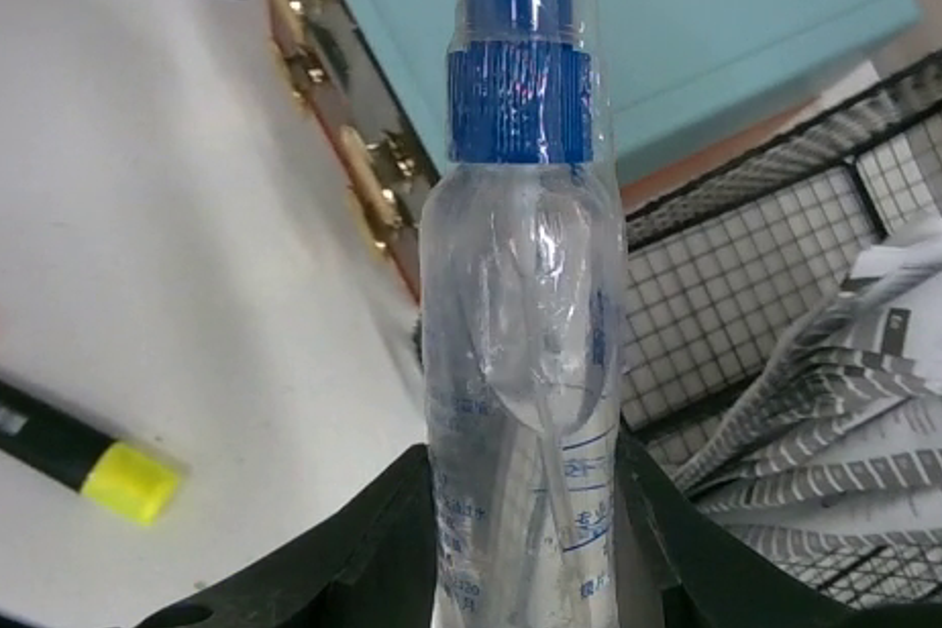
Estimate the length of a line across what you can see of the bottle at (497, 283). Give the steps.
Physical span ≈ 3.1 cm
Opposite edges: (423, 283), (622, 283)
Span in the image = 622 - 423 = 199 px
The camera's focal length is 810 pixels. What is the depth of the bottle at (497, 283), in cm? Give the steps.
Depth = focal length · physical span / span in the image = 810 · 3.1 / 199 = 12.6 cm
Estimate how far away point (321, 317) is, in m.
0.401
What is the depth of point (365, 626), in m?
0.088
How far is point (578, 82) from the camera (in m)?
0.119
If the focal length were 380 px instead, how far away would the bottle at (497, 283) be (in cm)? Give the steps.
Depth = focal length · physical span / span in the image = 380 · 3.1 / 199 = 5.9 cm
